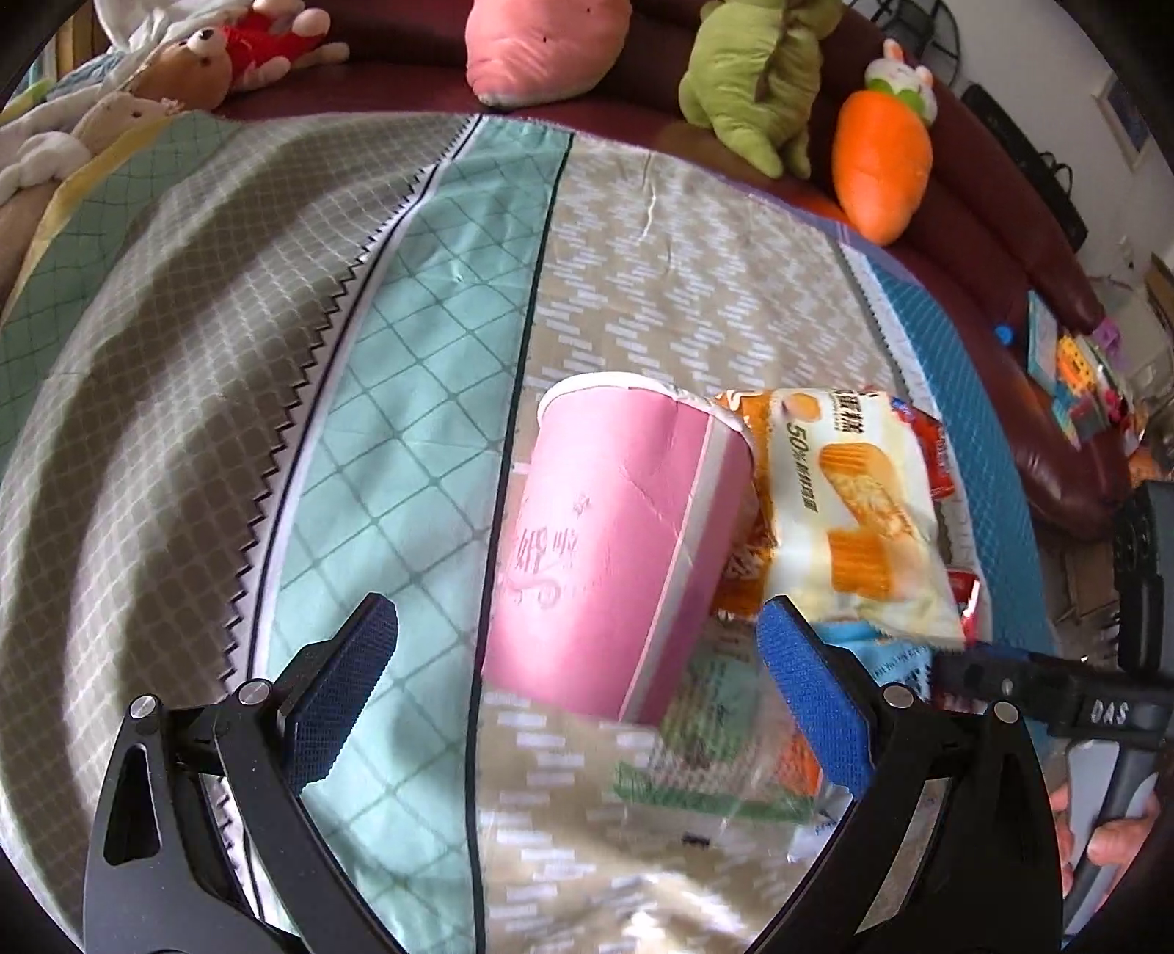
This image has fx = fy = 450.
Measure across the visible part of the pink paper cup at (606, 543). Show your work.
Actual size ≈ 5.4 cm
Opposite edges: (516, 520), (720, 573)
Size in pixels = √((720 - 516)² + (573 - 520)²) = 211 px
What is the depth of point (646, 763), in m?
0.132
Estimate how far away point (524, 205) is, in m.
0.244
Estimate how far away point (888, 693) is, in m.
0.060
